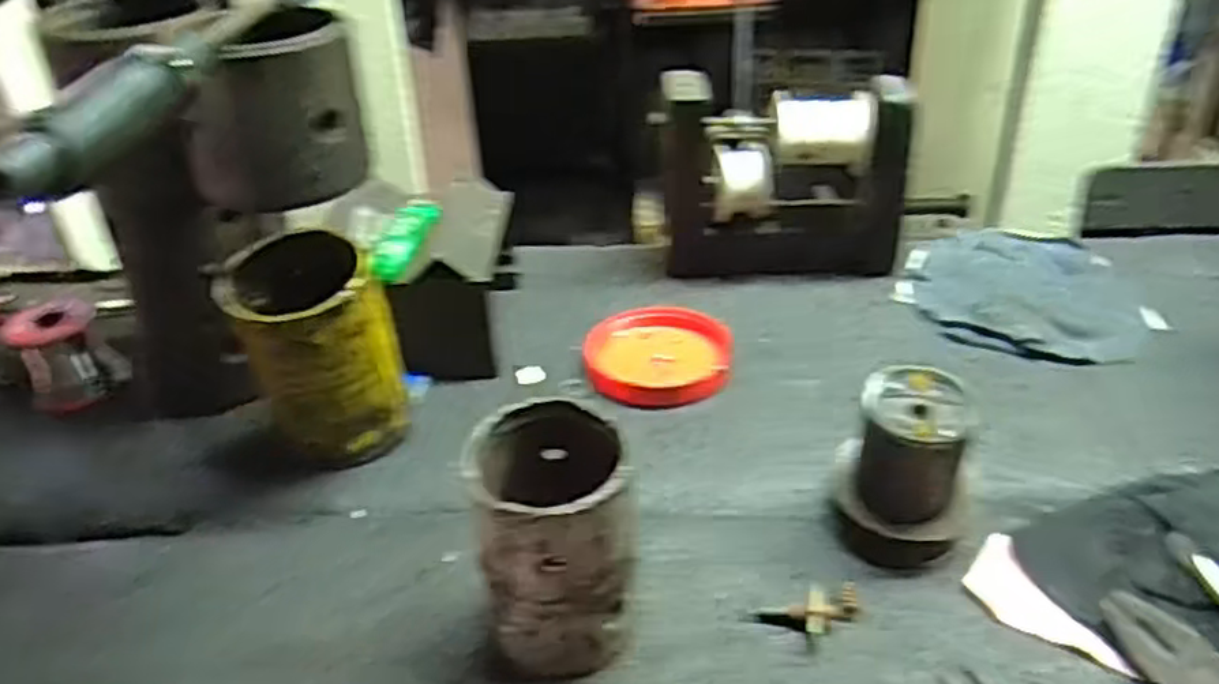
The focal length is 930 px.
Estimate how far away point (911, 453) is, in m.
0.42
